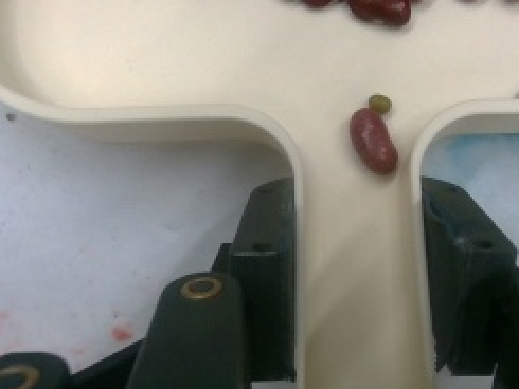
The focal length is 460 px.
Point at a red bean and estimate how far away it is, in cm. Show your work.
Location: (371, 142)
Edge pixels: (357, 110), (388, 173)
Apparent size = √((388 - 357)² + (173 - 110)²) = 70 px
True size ≈ 1.6 cm
Depth = focal length × true size / apparent size = 460 × 1.6 / 70 = 10.5 cm
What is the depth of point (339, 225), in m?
0.102
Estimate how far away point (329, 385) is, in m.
0.097
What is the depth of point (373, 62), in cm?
10.8
